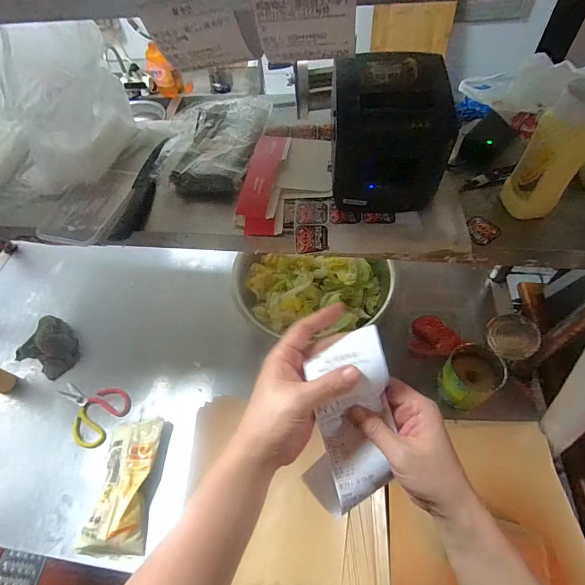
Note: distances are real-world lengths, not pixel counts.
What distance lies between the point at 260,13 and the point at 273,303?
60.9 centimetres

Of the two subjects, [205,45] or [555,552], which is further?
[555,552]

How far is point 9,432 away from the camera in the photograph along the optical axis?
0.80 m

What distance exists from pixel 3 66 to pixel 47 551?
2.717 ft

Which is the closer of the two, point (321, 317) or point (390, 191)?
point (321, 317)

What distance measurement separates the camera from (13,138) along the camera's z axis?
2.022 ft

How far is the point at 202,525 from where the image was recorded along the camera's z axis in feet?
1.05

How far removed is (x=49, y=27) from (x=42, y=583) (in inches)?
71.10

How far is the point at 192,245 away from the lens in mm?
534

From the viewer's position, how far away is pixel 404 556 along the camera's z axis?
23.53 inches

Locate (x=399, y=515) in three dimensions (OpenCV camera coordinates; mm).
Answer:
(189, 396, 622)

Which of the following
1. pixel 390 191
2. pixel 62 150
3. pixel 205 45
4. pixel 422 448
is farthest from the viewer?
pixel 62 150

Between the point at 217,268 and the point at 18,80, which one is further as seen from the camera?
the point at 217,268

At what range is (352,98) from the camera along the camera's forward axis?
44.2cm

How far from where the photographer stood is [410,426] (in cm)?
35.2

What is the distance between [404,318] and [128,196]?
63.8 centimetres

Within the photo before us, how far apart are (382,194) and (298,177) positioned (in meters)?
0.13

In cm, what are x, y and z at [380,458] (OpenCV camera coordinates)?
(9.1, 17.2, 36.4)

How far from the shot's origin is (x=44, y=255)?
1092mm

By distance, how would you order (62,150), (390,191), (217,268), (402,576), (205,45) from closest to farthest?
1. (205,45)
2. (390,191)
3. (62,150)
4. (402,576)
5. (217,268)

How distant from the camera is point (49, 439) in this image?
0.78m

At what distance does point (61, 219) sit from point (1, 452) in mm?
590

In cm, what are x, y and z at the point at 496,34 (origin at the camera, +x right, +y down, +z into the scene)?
(70.7, -89.4, 121.7)
